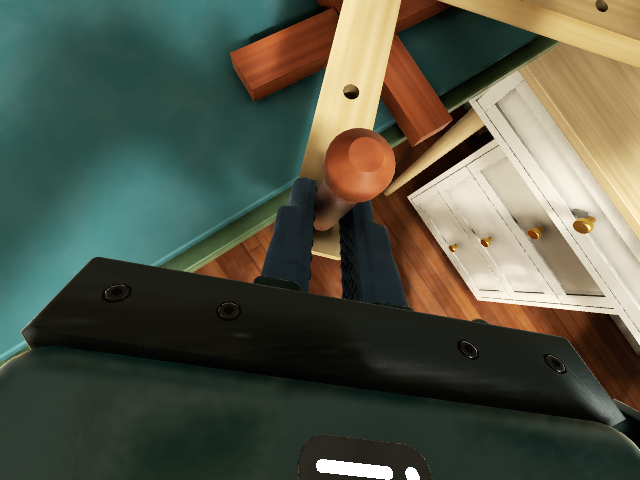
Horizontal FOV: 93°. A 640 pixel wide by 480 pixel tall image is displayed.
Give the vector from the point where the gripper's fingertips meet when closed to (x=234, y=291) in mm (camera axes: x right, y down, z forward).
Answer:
(-22, 30, -88)

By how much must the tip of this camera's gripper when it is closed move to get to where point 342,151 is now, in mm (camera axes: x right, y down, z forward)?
(2, -5, -68)

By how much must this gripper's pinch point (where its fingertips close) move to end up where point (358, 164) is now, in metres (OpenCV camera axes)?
(0.006, -0.001, -0.069)

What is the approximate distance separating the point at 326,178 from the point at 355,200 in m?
0.01

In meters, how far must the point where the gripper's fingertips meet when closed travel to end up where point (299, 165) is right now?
0.12

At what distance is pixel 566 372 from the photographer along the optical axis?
0.07 metres

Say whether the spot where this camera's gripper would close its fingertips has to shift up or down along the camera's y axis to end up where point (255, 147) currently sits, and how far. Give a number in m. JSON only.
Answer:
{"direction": "up", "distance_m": 0.059}

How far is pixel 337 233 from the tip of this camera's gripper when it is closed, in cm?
2.7

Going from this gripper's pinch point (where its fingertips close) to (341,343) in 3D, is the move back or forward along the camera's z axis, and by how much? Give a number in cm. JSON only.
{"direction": "back", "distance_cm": 9.2}

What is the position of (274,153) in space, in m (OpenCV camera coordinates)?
(-0.039, -0.074, 0.259)

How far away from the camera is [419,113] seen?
0.26 meters

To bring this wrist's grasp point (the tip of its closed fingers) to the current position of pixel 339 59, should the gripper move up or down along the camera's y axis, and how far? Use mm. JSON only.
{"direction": "up", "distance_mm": 91}

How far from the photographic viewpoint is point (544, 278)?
811mm

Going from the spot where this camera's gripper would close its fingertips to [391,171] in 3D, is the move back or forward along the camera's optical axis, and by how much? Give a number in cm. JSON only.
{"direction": "back", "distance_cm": 6.4}

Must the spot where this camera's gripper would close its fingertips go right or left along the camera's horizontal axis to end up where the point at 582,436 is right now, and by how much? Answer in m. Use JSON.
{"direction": "right", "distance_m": 0.042}

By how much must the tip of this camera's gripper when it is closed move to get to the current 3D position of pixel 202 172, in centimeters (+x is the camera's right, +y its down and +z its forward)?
(-10.1, -3.6, 9.8)

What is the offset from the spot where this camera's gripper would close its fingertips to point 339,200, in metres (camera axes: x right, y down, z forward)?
(0.002, 0.006, -0.048)

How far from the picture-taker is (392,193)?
1.24 m

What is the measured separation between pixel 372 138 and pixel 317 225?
78 mm
